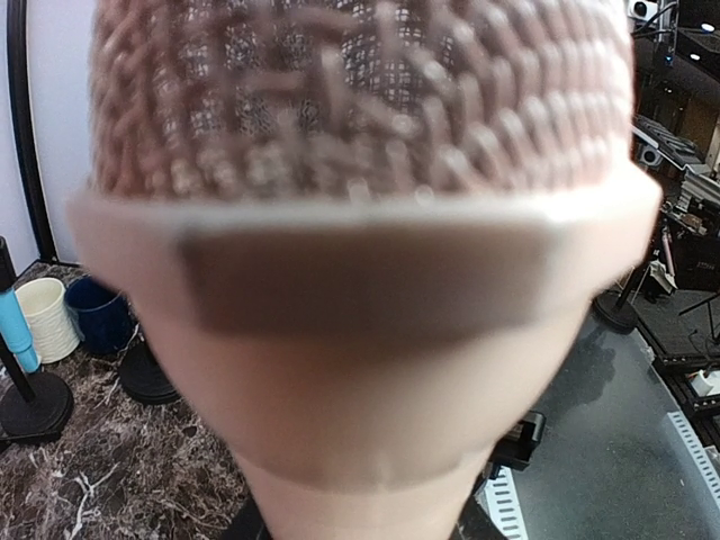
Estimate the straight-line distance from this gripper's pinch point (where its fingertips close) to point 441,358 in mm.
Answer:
64

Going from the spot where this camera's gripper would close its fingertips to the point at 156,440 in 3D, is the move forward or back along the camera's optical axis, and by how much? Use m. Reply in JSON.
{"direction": "forward", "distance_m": 0.275}

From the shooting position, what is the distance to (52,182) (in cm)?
61.4

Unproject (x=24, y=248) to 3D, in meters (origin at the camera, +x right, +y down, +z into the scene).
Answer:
(-0.683, -0.049, 0.606)

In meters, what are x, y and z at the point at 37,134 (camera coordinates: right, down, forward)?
(-0.623, -0.273, 0.558)

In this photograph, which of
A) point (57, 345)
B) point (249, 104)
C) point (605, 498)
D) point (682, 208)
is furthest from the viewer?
point (682, 208)

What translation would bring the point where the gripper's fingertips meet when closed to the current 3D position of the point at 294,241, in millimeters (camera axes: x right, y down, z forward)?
(-8, -57, -52)

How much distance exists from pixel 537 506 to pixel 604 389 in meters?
0.587

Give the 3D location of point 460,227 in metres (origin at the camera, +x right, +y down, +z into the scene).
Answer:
(0.012, -0.005, 0.041)

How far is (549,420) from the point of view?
447 mm

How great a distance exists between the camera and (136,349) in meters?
0.458

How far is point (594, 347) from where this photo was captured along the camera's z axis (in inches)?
23.22

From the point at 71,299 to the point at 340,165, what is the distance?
1.781 feet

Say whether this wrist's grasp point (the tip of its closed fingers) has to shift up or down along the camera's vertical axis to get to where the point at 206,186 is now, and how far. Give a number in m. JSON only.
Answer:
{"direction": "up", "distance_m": 0.064}

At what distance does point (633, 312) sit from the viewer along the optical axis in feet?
2.212

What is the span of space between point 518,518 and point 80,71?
0.791 meters

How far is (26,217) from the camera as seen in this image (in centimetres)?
60.3

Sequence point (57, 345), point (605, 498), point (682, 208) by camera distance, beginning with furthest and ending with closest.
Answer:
point (682, 208), point (57, 345), point (605, 498)

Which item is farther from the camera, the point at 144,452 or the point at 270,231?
the point at 144,452

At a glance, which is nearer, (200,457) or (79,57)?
(200,457)

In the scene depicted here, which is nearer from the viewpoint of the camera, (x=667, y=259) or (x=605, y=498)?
(x=605, y=498)

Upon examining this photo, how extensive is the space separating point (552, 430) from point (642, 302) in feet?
8.223

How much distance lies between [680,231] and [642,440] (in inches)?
122.98

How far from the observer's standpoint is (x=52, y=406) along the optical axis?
34.8 cm

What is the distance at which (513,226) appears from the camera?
0.041 m

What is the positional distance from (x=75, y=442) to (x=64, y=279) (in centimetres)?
37.5

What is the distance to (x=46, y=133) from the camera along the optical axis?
22.02 inches
